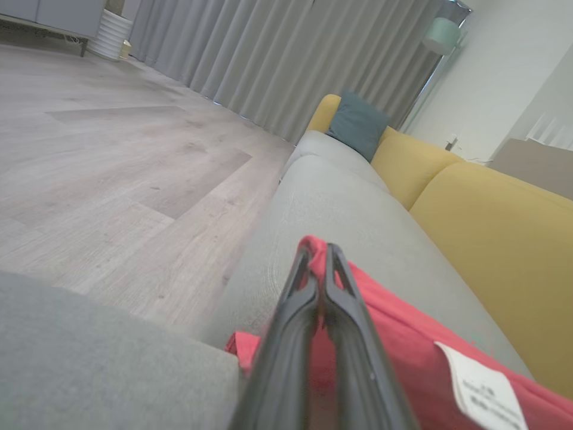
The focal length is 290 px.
estimated depth of the spot at column 421, row 210 (centimeters) = 128
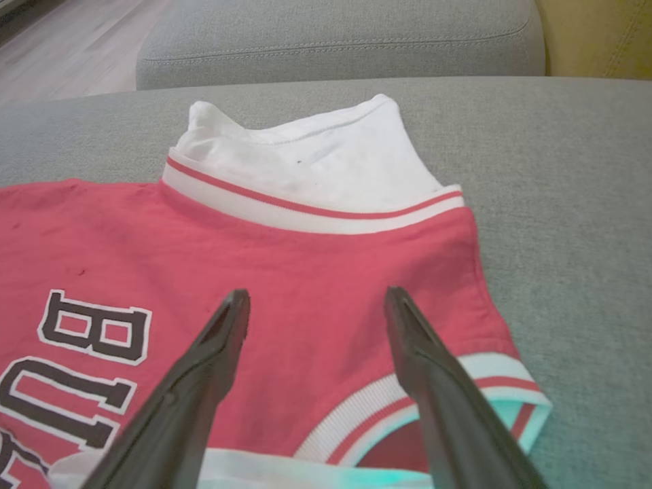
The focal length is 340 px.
estimated depth of the spot at column 555, row 287 (centimeters) = 13
